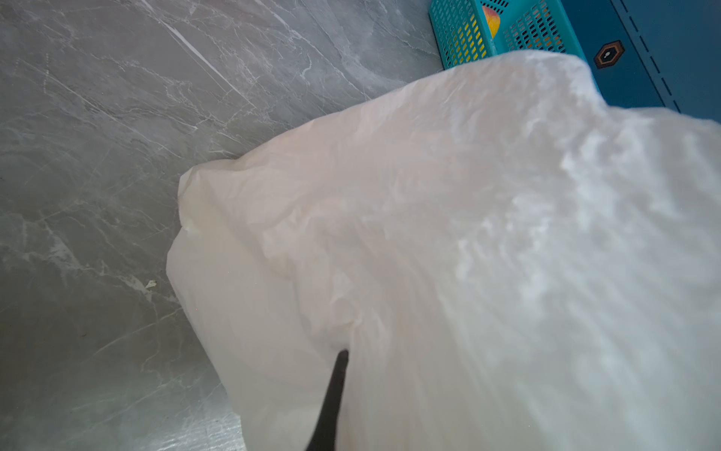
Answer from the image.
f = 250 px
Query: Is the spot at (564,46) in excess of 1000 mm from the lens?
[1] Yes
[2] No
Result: [2]
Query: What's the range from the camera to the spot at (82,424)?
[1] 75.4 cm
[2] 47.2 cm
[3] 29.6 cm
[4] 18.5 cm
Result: [4]
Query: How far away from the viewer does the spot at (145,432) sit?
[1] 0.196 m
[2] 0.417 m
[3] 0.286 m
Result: [1]
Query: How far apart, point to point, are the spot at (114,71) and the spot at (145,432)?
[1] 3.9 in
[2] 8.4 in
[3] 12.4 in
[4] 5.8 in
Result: [3]
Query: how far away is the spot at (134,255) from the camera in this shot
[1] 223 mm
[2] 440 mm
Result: [1]
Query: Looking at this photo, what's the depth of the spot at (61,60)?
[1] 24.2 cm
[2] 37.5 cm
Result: [1]
